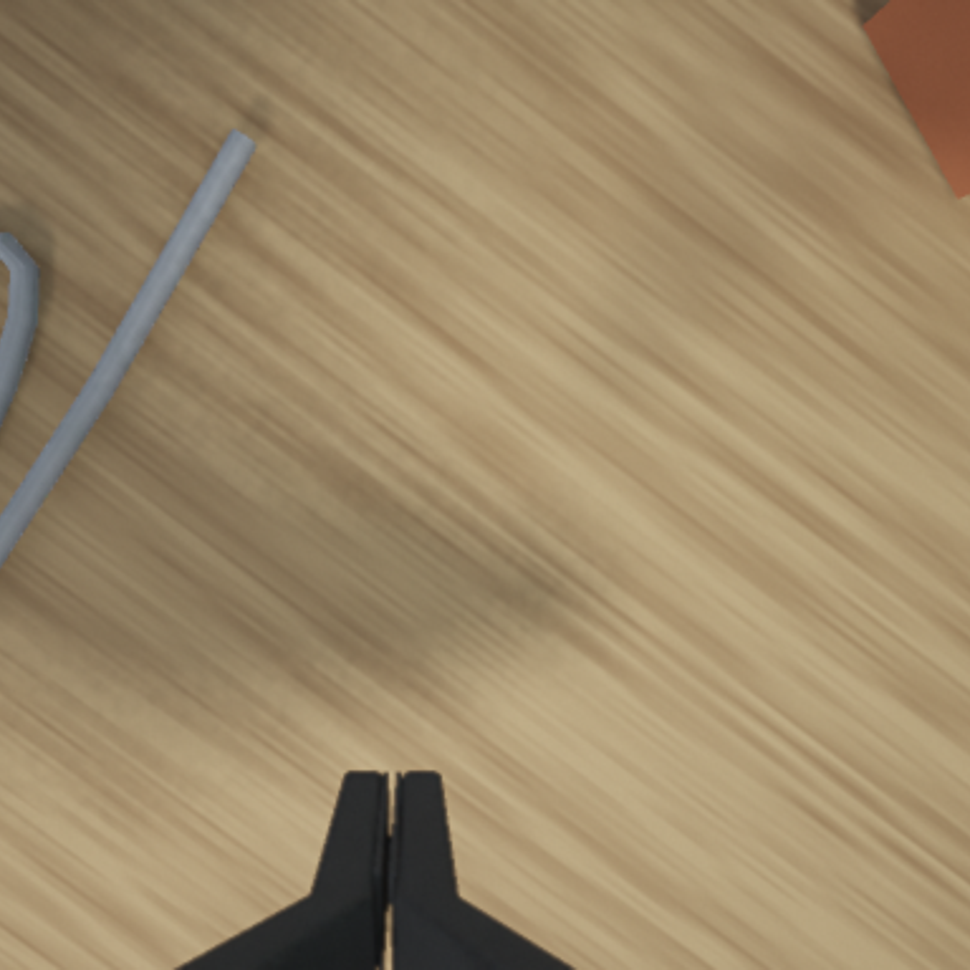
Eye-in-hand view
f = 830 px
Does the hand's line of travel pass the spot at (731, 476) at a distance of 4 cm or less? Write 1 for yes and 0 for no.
0
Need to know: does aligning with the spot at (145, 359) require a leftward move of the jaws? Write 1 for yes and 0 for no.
1
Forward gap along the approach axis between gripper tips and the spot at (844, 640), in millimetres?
53 mm.
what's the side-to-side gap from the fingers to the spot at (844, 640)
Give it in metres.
0.09 m to the right.
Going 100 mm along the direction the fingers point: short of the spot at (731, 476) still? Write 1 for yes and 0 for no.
0
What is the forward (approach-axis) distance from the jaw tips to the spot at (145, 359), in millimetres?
67 mm.
